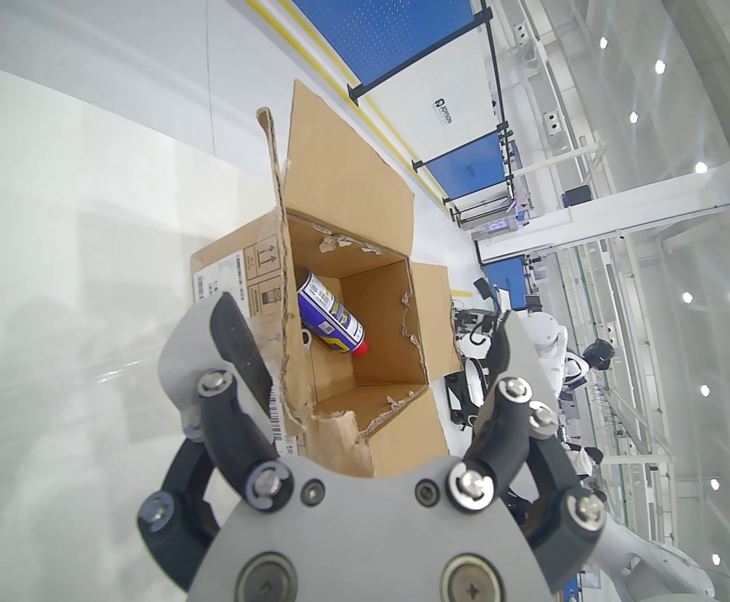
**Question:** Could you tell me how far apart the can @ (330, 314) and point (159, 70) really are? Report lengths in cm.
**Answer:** 120.6 cm

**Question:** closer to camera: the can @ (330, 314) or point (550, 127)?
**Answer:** the can @ (330, 314)

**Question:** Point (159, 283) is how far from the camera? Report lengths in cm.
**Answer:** 29.0 cm

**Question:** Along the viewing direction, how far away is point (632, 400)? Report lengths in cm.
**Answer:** 514.1 cm

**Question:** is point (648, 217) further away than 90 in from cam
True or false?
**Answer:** true

